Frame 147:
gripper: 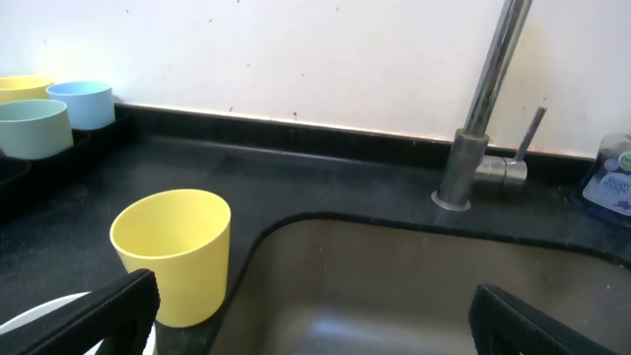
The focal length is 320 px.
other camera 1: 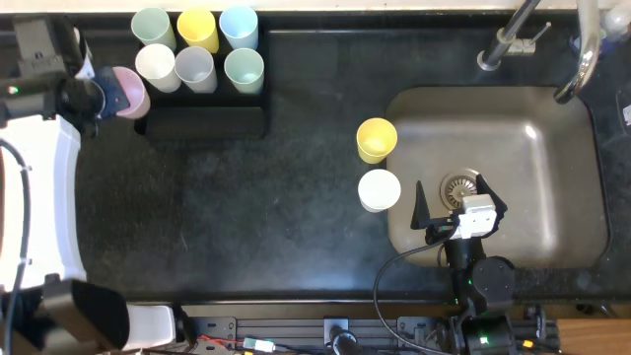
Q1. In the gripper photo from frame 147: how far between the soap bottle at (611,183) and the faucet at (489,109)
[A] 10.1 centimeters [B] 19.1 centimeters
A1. [B]

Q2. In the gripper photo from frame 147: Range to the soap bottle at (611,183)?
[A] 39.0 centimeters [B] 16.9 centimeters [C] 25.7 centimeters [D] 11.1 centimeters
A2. [A]

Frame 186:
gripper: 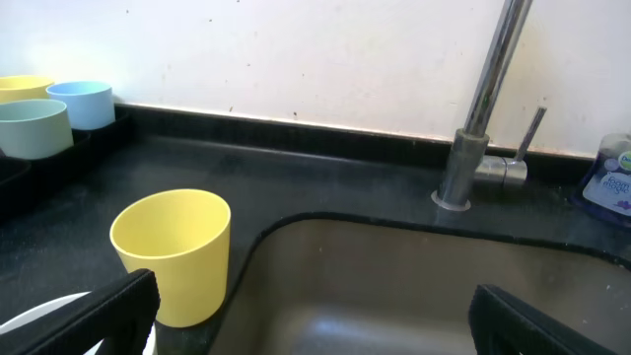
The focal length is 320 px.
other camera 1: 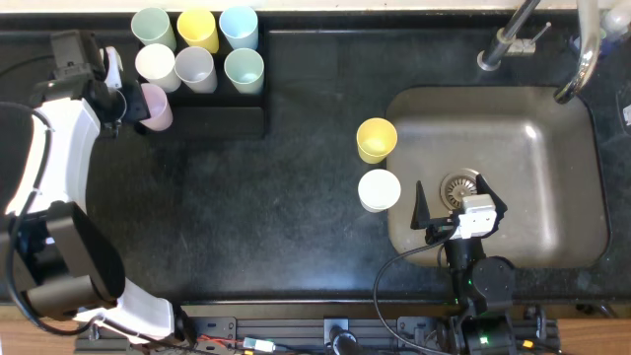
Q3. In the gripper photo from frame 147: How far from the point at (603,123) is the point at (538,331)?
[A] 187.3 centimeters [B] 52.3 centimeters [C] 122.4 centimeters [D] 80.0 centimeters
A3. [B]

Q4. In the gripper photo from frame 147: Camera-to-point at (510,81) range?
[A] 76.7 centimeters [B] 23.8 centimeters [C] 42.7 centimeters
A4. [C]

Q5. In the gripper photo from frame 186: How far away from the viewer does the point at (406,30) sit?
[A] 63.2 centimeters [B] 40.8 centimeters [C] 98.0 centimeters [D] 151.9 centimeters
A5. [B]

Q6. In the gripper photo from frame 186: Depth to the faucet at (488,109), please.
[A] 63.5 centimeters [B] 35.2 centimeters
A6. [B]

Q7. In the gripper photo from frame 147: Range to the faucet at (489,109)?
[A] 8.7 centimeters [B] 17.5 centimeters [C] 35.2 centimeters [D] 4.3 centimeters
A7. [C]

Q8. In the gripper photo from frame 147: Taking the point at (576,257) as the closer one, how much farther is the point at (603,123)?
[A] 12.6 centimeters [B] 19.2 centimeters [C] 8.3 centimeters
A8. [C]

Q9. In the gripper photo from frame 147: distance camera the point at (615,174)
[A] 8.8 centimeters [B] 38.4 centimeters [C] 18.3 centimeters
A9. [B]

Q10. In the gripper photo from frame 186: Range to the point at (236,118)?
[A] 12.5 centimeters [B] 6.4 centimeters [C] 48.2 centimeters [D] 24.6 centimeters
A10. [C]

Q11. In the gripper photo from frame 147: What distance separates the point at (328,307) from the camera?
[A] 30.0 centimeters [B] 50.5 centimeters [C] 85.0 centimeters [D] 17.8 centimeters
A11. [A]

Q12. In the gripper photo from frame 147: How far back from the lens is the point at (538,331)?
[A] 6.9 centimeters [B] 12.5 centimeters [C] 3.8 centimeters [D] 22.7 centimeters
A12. [A]

